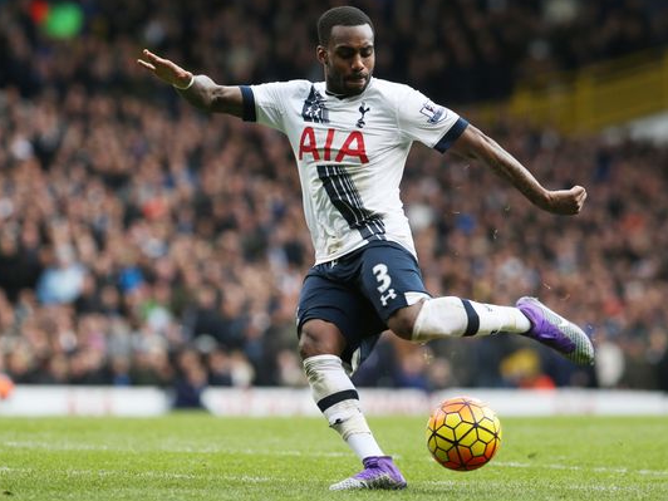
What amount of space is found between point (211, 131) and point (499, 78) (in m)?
18.8

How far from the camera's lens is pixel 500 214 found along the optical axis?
54886mm

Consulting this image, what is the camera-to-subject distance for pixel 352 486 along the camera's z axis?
15029mm

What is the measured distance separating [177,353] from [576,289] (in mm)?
13447

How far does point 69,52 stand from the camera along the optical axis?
49.8 m

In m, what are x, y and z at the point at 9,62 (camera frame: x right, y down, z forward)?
(-5.62, -3.26, 48.17)

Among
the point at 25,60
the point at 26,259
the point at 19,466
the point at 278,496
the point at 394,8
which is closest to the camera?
the point at 278,496

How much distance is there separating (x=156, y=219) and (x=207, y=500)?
30624mm

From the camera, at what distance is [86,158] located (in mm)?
44781

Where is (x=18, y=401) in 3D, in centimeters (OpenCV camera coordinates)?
(-424, 202, 3737)

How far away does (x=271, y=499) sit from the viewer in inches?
554

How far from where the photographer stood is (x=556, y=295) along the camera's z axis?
51.9 meters

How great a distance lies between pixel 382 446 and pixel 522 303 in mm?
7639

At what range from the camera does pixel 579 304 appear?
50.9m

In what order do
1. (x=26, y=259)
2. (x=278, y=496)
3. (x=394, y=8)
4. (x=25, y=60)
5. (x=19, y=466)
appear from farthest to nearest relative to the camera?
(x=394, y=8)
(x=25, y=60)
(x=26, y=259)
(x=19, y=466)
(x=278, y=496)

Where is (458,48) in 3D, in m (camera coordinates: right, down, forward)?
(2.94, -4.76, 65.43)

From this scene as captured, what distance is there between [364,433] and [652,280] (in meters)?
40.2

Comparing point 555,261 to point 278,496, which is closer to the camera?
point 278,496

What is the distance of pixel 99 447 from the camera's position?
71.1 ft

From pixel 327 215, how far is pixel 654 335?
1371 inches

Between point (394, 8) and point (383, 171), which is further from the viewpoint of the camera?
point (394, 8)

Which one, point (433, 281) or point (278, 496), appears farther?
point (433, 281)

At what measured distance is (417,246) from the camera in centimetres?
4912
